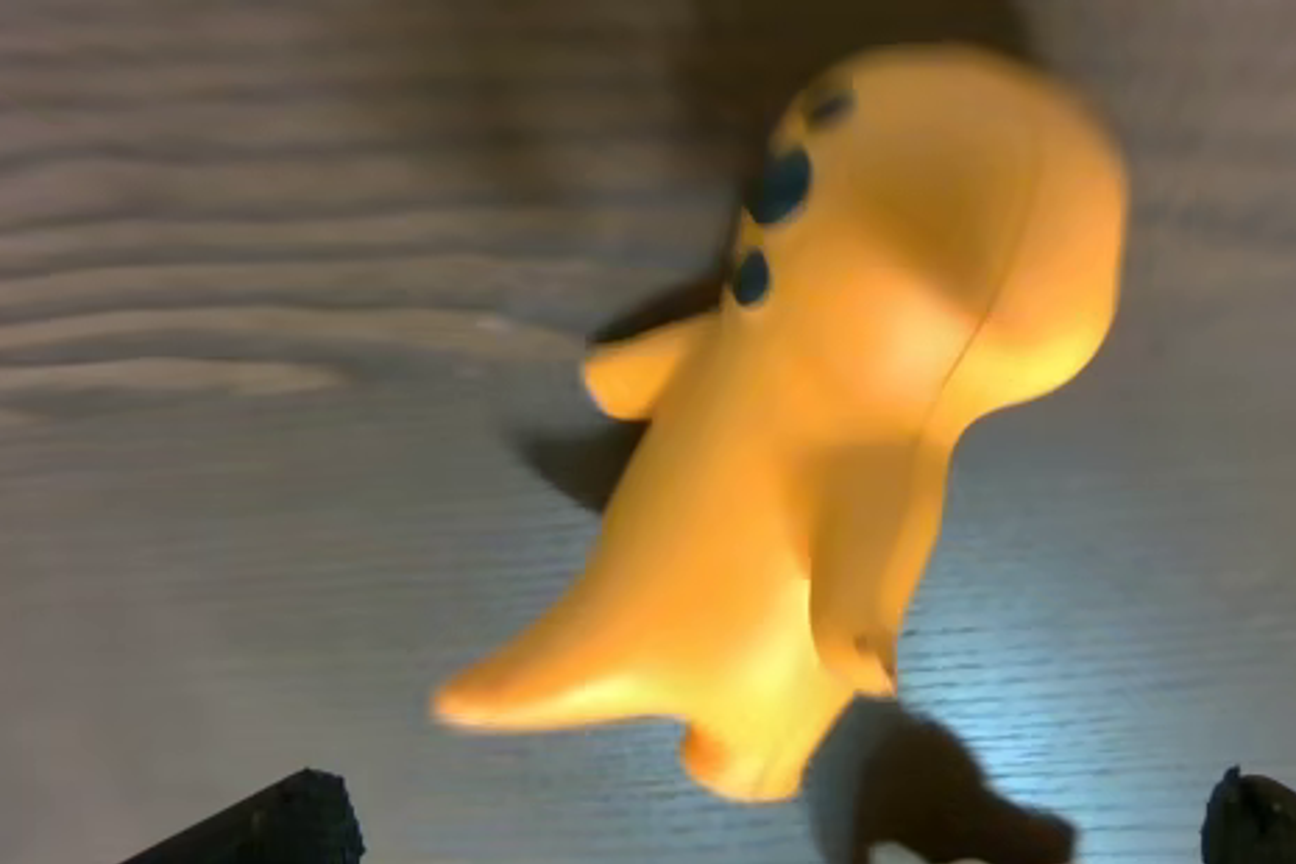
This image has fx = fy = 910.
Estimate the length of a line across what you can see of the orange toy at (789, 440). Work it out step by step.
Physical span: about 12.9 cm
Opposite edges: (623, 717), (1016, 66)
Span in pixels = sqrt((1016 - 623)^2 + (717 - 66)^2) = 760 px
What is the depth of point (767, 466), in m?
0.15
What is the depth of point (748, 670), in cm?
15.7
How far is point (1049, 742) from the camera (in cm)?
23.1
